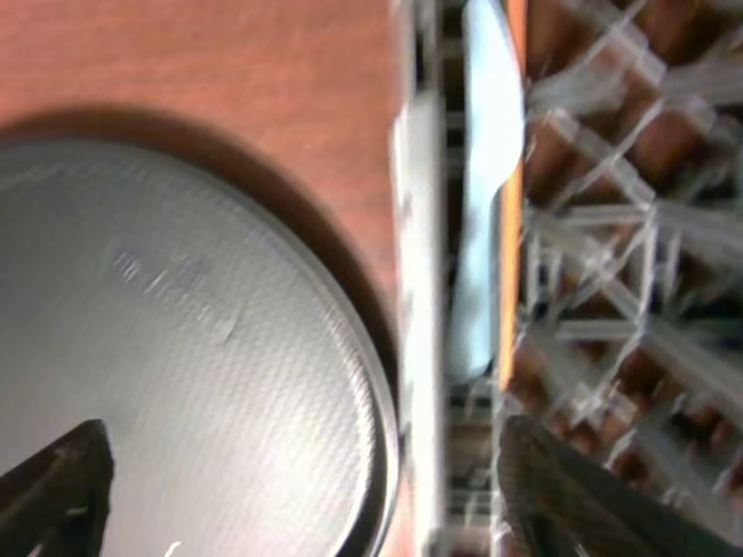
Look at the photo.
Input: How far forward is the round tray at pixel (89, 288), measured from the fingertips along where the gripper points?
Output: 20.0 centimetres
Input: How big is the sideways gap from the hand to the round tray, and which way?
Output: Left 13.3 centimetres
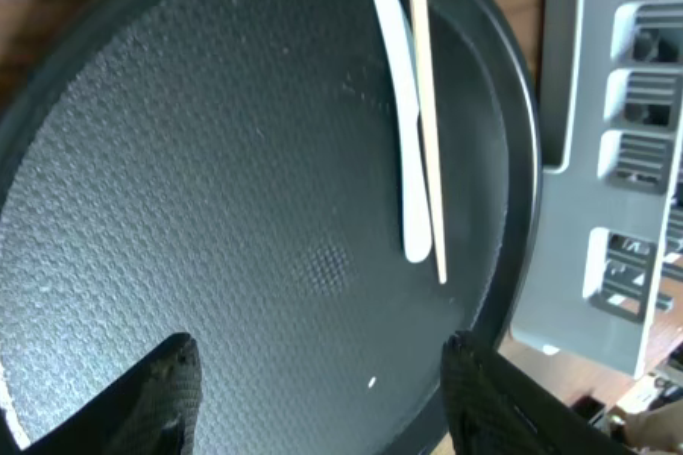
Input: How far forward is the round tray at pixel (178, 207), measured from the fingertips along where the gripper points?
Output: 12.4 centimetres
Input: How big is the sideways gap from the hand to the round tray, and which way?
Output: Left 6.5 centimetres
